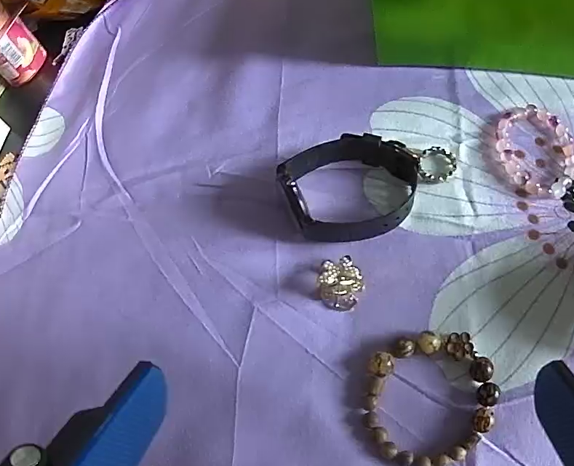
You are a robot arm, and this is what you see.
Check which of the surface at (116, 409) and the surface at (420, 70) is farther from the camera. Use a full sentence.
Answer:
Of the surface at (116, 409) and the surface at (420, 70), the camera is farther from the surface at (420, 70).
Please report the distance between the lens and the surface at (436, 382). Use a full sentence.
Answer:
The distance from the camera to the surface at (436, 382) comes out to 0.189 m.
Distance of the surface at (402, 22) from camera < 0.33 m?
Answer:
Yes
